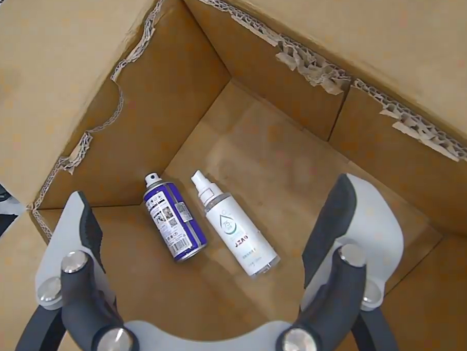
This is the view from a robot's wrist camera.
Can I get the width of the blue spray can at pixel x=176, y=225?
The width of the blue spray can at pixel x=176, y=225 is 1.6 inches.
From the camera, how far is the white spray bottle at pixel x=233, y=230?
The white spray bottle at pixel x=233, y=230 lies at roughly 10.4 inches from the camera.
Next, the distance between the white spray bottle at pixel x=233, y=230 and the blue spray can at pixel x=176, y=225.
The Euclidean distance from the white spray bottle at pixel x=233, y=230 to the blue spray can at pixel x=176, y=225 measures 2.6 inches.
